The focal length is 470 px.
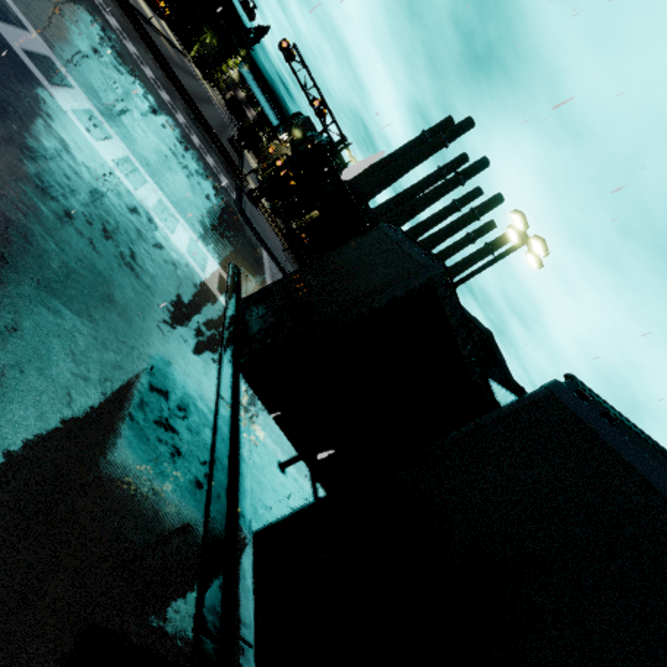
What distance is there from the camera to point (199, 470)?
727 cm

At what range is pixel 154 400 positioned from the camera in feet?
24.0

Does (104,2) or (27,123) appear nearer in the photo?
(27,123)

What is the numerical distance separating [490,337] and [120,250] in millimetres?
58911

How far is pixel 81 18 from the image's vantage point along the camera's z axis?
19876mm

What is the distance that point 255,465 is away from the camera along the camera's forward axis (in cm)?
855

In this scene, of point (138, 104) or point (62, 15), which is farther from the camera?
point (138, 104)

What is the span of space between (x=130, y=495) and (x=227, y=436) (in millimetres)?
3201

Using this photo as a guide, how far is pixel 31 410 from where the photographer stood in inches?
196

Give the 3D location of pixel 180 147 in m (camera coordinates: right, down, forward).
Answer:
(-7.44, -9.02, 23.70)

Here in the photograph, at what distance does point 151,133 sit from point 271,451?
15.1 meters

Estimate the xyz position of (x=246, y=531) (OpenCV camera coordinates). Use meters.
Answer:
(-1.28, 2.95, 6.81)

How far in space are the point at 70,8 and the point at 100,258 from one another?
54.3 feet

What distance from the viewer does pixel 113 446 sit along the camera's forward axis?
579cm

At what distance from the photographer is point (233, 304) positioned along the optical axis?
1477 centimetres

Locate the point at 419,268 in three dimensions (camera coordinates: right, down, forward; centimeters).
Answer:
(108, -80, 592)

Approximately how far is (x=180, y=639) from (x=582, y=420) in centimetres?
461

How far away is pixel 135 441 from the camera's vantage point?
626 centimetres

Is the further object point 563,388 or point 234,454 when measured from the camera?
point 234,454

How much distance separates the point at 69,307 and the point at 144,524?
129 inches

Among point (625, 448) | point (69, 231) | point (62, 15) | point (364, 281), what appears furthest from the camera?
point (62, 15)

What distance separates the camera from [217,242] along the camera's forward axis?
18.5 m

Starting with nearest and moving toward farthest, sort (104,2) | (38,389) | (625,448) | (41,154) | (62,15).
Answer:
(625,448) < (38,389) < (41,154) < (62,15) < (104,2)
